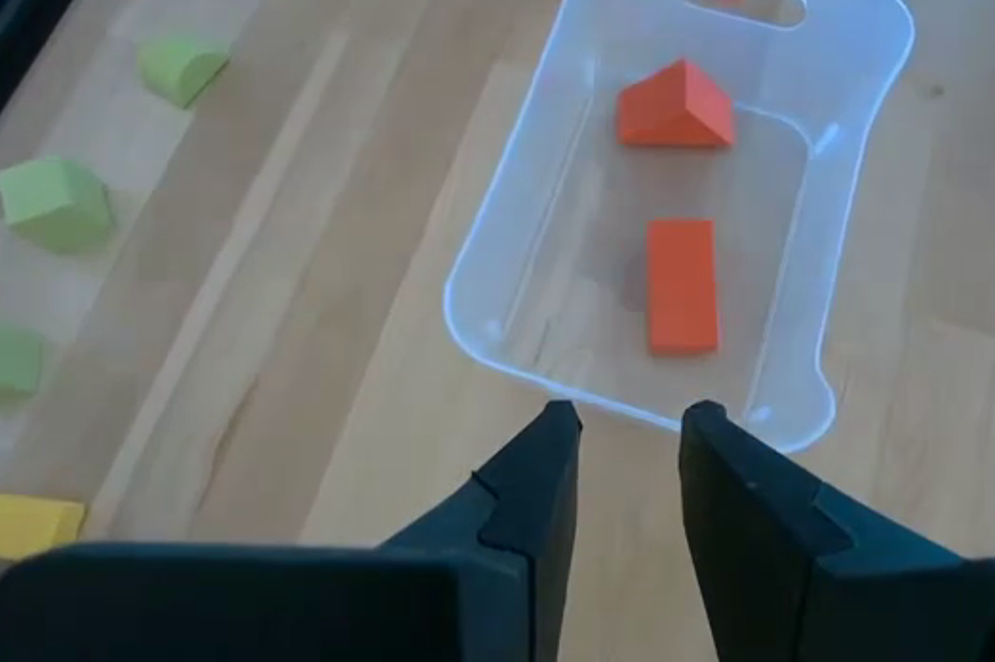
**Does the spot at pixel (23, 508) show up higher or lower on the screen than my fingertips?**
lower

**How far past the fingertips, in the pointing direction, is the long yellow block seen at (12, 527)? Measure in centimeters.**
approximately 11.5 centimeters

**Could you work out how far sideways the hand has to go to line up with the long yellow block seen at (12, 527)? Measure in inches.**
left 9.7 inches

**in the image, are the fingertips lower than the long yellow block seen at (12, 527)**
no

